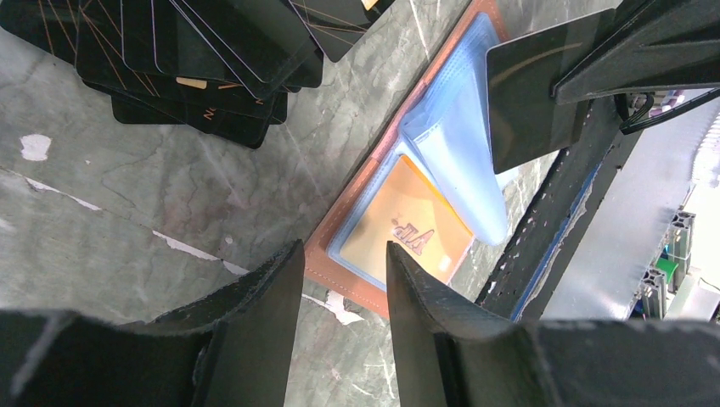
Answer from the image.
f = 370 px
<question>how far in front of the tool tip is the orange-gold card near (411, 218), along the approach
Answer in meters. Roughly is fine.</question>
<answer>0.03</answer>
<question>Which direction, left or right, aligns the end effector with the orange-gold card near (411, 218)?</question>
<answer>right</answer>
